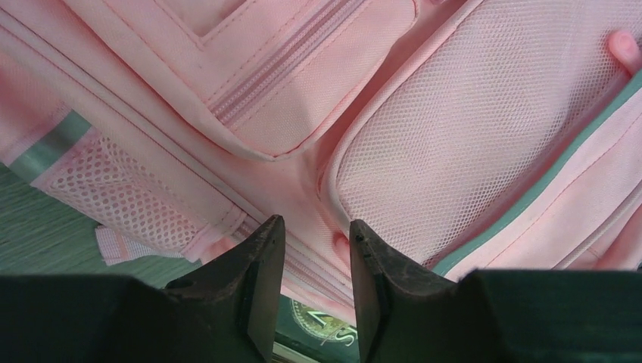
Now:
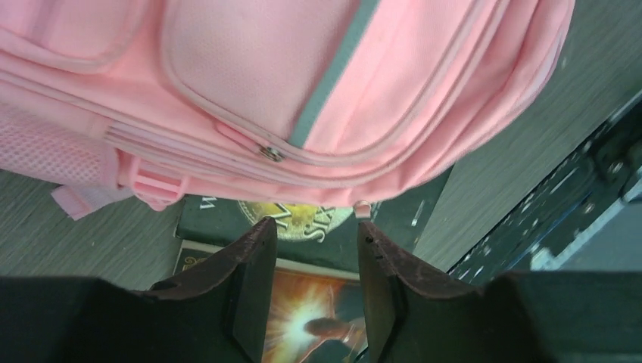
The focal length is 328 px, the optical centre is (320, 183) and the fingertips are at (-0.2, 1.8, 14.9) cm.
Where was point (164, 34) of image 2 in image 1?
[339, 154]
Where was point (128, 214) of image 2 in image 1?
[166, 270]
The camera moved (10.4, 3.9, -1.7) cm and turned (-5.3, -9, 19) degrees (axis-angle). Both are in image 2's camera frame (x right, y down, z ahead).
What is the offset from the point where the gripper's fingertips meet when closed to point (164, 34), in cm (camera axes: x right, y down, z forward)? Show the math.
Same point in image 1: (339, 154)
Lens distortion: small
Without the rotation = (339, 154) rotated by (5.3, 9, -19) degrees = (375, 109)
Disparity in x = 375 - 164 = 211 px
Pixels from centre = 375 - 320 = 55 px
Depth = (focal length * move right - pixels from centre * move ahead) / disparity = (328 * 10.4 - 55 * (-1.7)) / 211 = (3411.2 - (-93.5)) / 211 = 3504.7 / 211 = 16.6 cm
Right of the camera = (x - centre x) * depth / focal length = (164 - 320) * 16.6 / 328 = -7.9 cm
Down from the camera = (y - centre y) * depth / focal length = (34 - 183) * 16.6 / 328 = -7.5 cm
From the fingertips = (right, down, depth) - fingertips = (-7.9, -7.5, 16.6) - (-0.2, 1.8, 14.9) = (-7.7, -9.3, 1.7) cm
Would the fingertips close on that exact spot? no
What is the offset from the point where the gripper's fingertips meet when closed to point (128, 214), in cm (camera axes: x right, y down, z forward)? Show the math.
Same point in image 1: (166, 270)
Lens distortion: small
Without the rotation = (166, 270) rotated by (5.3, 9, -19) degrees = (256, 269)
Disparity in x = 256 - 128 = 128 px
Pixels from centre = 256 - 320 = -64 px
Depth = (focal length * move right - pixels from centre * move ahead) / disparity = (328 * 10.4 - (-64) * (-1.7)) / 128 = (3411.2 - 108.8) / 128 = 3302.4 / 128 = 25.8 cm
Right of the camera ~ -15.3 cm
Down from the camera ~ 2.4 cm
From the fingertips = (right, down, depth) - fingertips = (-15.3, 2.4, 25.8) - (-0.2, 1.8, 14.9) = (-15.1, 0.6, 10.9) cm
Would the fingertips close on that exact spot? no
